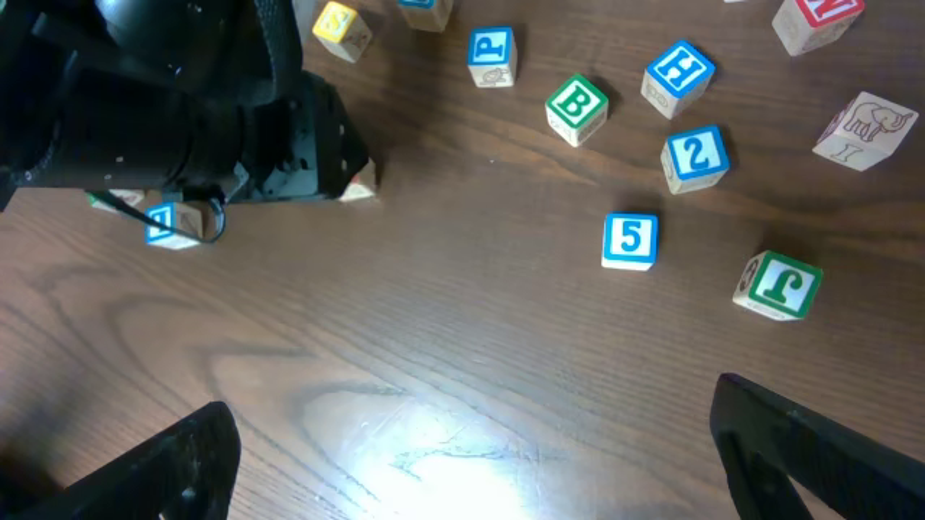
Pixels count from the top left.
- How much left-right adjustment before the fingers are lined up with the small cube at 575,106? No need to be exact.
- 75 millimetres right
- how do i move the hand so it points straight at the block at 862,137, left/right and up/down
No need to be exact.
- 223 millimetres right, 24 millimetres up
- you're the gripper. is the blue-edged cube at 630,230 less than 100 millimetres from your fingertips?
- no
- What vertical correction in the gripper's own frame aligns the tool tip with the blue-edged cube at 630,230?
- 31 millimetres down
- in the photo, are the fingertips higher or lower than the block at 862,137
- lower
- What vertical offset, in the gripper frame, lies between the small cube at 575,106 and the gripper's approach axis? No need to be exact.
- 34 millimetres up
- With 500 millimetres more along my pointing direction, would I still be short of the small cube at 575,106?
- no
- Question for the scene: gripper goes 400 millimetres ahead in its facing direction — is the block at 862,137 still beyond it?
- no
